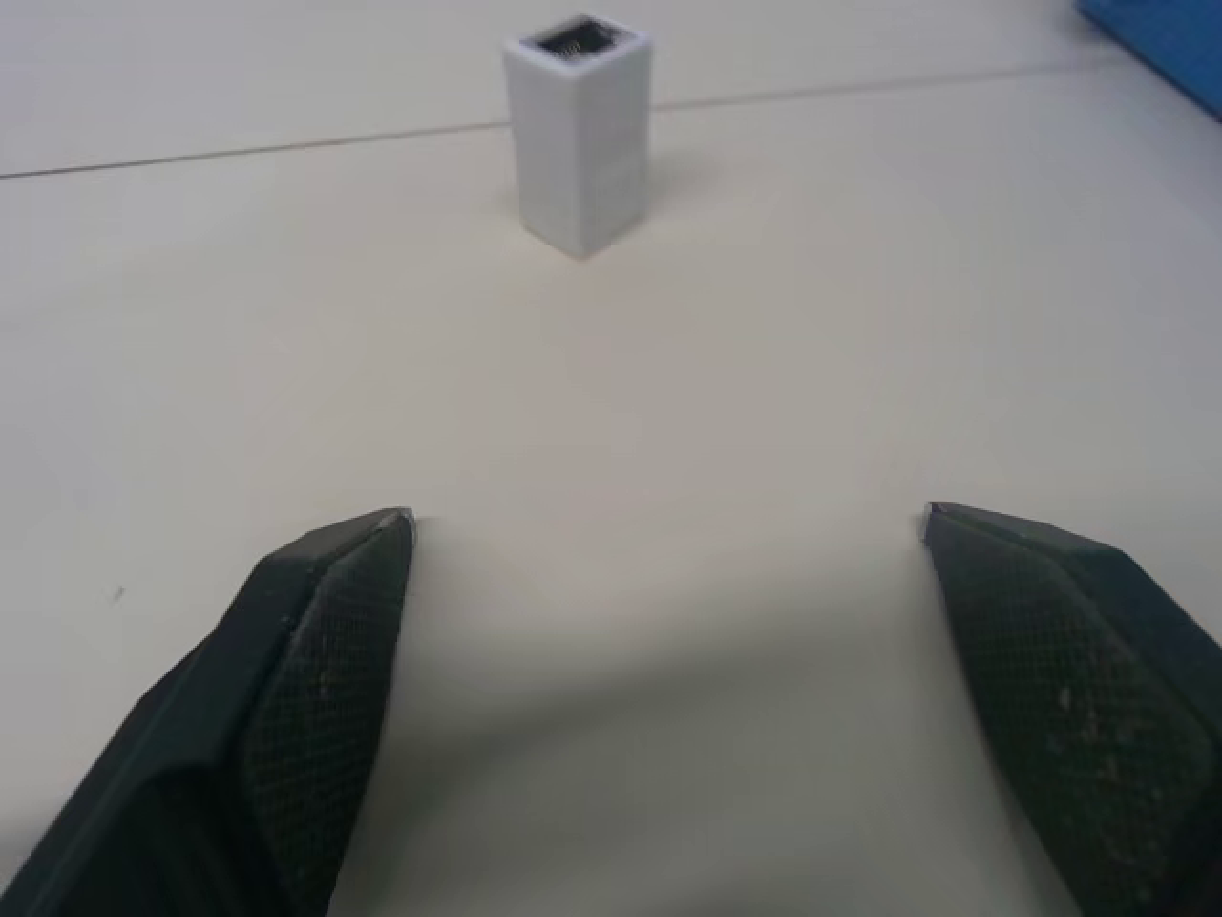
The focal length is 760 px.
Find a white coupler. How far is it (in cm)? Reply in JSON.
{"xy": [579, 134], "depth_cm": 12.0}
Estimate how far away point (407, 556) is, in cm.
9.9
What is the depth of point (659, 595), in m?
0.097
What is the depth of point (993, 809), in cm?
8.2
